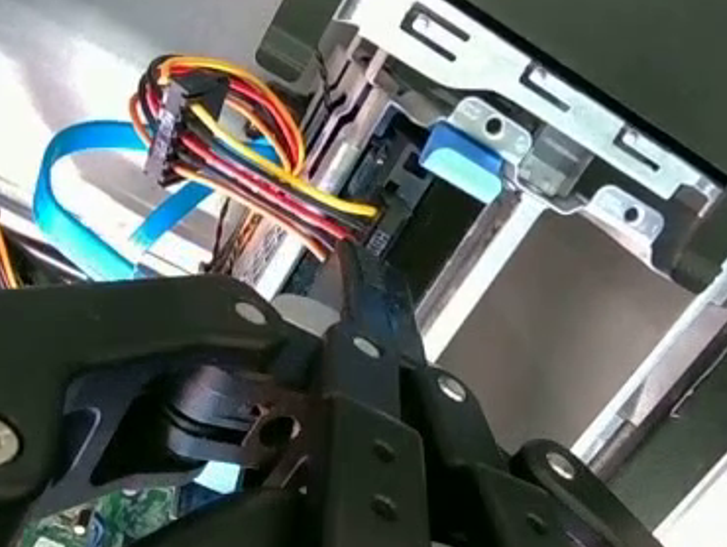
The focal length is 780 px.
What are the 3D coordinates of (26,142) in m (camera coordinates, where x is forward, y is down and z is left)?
(0.303, -0.052, 0.133)

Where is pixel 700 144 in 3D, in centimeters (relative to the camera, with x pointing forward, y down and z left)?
(14.9, -2.3, -6.1)

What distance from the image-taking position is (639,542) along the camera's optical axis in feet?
0.364

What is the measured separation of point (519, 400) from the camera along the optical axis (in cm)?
25.5

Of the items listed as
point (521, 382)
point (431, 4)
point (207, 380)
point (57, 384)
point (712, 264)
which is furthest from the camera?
point (521, 382)

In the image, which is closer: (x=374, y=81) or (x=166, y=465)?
(x=166, y=465)

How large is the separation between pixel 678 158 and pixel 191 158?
95 mm

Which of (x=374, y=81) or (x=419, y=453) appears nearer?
(x=419, y=453)

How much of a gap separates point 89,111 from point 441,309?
0.622 feet

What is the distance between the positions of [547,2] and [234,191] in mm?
68

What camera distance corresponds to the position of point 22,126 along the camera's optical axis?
30.0 cm

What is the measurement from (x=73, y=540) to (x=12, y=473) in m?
0.318

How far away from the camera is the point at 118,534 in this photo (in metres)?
0.336

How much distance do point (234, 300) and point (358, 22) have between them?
0.180 ft

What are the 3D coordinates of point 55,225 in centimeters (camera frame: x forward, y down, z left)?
(14.8, -0.9, 5.9)

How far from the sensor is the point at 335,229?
0.163m

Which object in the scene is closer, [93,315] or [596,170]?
[93,315]

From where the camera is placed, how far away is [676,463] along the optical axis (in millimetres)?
172

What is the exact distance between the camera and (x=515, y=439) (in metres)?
0.245

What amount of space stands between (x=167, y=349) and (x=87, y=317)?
11 mm

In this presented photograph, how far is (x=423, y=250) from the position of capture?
0.567ft

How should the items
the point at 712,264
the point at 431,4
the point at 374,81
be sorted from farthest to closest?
the point at 374,81 > the point at 712,264 > the point at 431,4

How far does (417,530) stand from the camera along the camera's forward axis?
0.084 m
